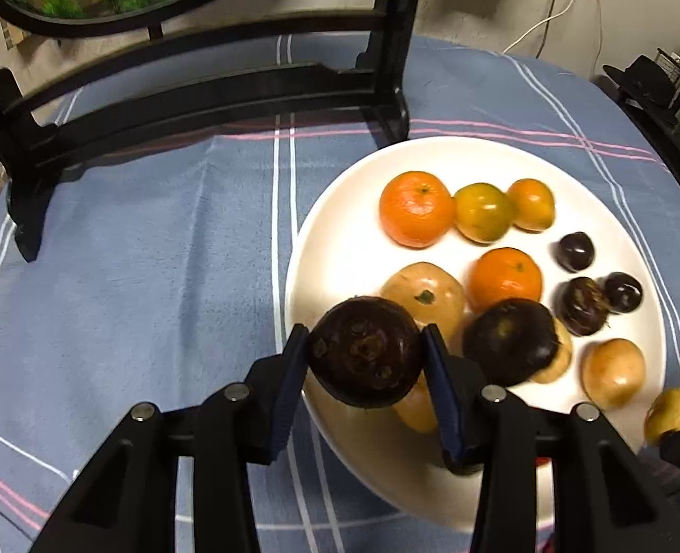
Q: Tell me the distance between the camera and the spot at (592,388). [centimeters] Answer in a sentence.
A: I'd estimate 14.1 centimeters.
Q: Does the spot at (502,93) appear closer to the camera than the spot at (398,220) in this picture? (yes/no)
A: No.
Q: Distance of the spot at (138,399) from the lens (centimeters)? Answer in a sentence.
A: The camera is 14.9 centimeters from the spot at (138,399).
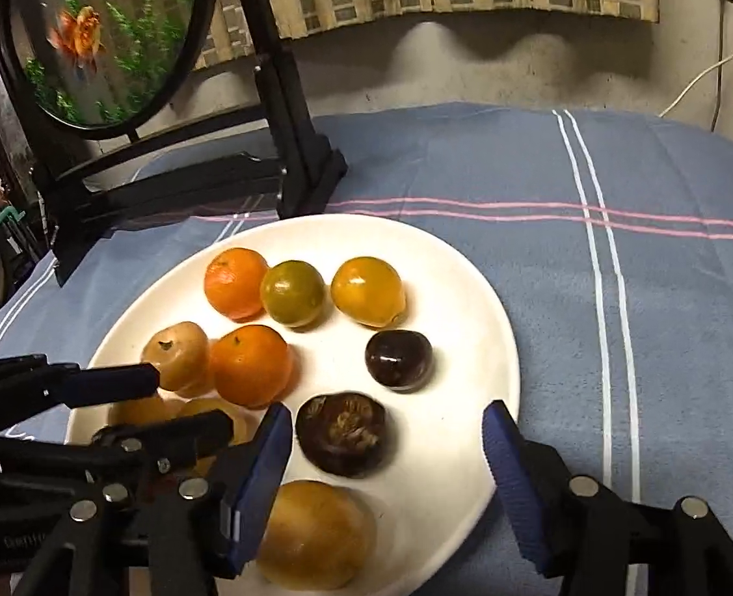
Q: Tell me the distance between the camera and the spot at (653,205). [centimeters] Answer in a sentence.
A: I'd estimate 22.3 centimeters.
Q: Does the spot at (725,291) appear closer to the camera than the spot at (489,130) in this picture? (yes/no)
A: Yes.
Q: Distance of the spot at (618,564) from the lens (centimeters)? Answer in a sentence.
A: The camera is 4.9 centimeters from the spot at (618,564).
